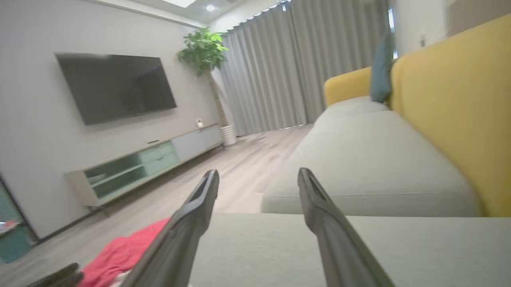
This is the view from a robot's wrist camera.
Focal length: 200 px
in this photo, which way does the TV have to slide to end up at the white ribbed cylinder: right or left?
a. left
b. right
b
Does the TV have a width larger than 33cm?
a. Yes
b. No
a
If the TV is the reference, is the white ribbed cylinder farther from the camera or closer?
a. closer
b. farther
b
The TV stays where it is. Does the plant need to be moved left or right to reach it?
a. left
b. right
a
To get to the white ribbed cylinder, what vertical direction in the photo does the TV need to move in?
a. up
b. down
b
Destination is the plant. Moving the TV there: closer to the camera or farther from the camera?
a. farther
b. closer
a
